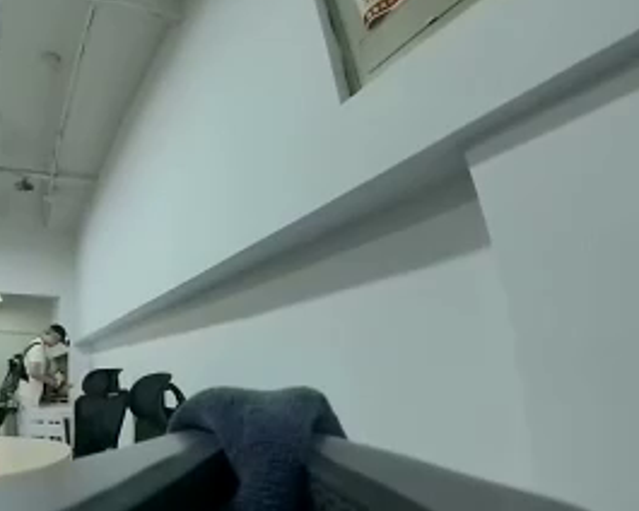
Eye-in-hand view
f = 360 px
1. What is the depth value of the surface at [167, 100]? Tell me briefly.
Looks like 1.66 m.
2. How long would a straight line from the surface at [341, 319] to the surface at [305, 133] be? Tell me briefly.
Just about 0.47 m.
3. The surface at [341, 319] is how far from the camera? Tell me briefly.
The depth is 0.93 m.
4. Which sits further from the lens, the surface at [22, 112] or the surface at [526, 141]? Tell me briefly.
The surface at [22, 112] lies farther out.
5. Let me check the distance from the surface at [22, 112] to the surface at [167, 100]. Tell me briefly.
About 1.79 m, straight-line.
